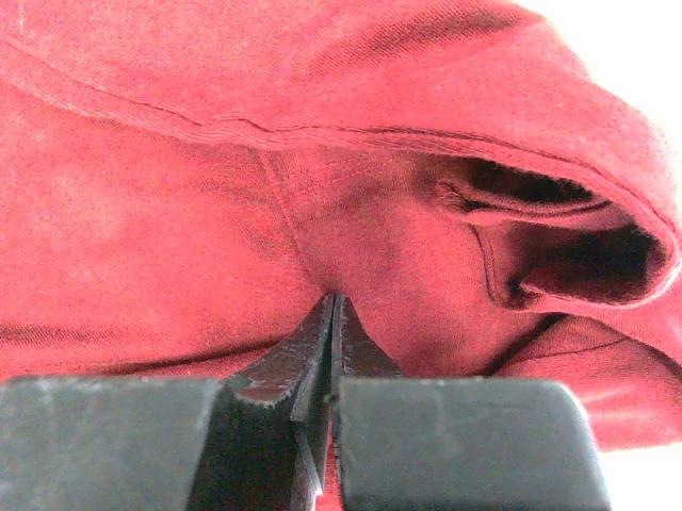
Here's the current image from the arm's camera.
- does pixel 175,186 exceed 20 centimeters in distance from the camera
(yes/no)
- no
